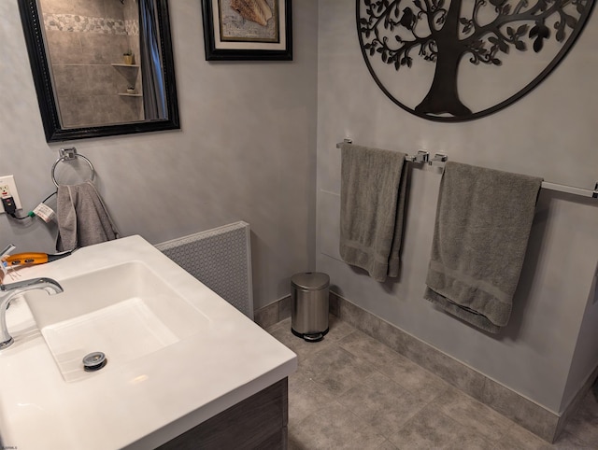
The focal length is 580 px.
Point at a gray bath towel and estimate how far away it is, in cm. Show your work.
Location: (480, 242)
Edges: (469, 320), (490, 169)
Span in pixels = √((490 − 469)² + (320 − 169)²) = 152 px
True span ≈ 54.6 cm
Distance from the camera = focal length × true span / span in pixels = 580 × 54.6 / 152 = 208.3 cm
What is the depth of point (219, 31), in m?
2.246
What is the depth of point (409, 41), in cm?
219.7
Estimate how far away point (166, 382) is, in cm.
140.9
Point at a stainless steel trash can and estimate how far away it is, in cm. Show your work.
Location: (309, 305)
Edges: (309, 272), (309, 341)
Span in pixels = 341 − 272 = 69 px
True span ≈ 31.8 cm
Distance from the camera = focal length × true span / span in pixels = 580 × 31.8 / 69 = 267.3 cm
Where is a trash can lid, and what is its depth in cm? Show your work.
Location: (310, 280)
Edges: (291, 280), (329, 280)
Span in pixels = 329 − 291 = 38 px
True span ≈ 17.6 cm
Distance from the camera = focal length × true span / span in pixels = 580 × 17.6 / 38 = 268.6 cm
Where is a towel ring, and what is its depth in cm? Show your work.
Location: (69, 157)
Edges: (52, 164), (90, 161)
Span in pixels = √((90 − 52)² + (164 − 161)²) = 38 px
True span ≈ 12.8 cm
Distance from the camera = focal length × true span / span in pixels = 580 × 12.8 / 38 = 195.4 cm
